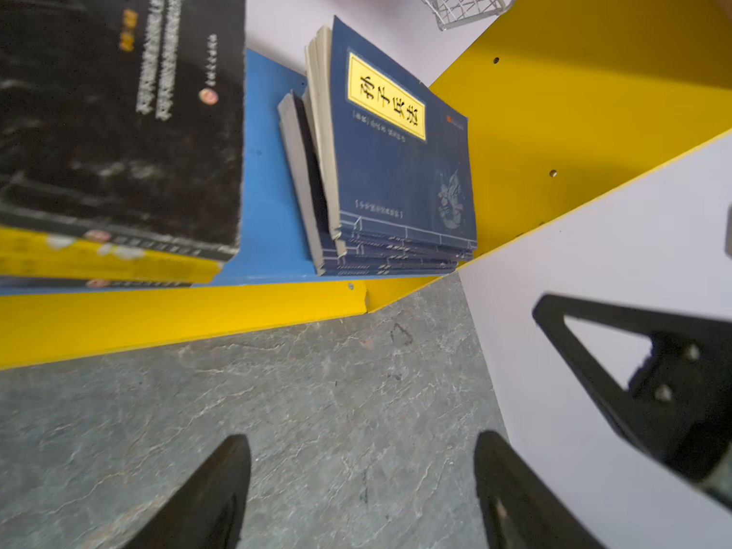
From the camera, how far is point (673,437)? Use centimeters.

Maybe 14.5 centimeters.

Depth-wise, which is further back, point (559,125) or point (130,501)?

Point (559,125) is further.

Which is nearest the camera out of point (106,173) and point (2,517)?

The closer one is point (106,173).

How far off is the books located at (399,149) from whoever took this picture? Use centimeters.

Depth: 25.6 centimeters.

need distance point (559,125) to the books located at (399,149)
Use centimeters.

Approximately 15.5 centimeters.

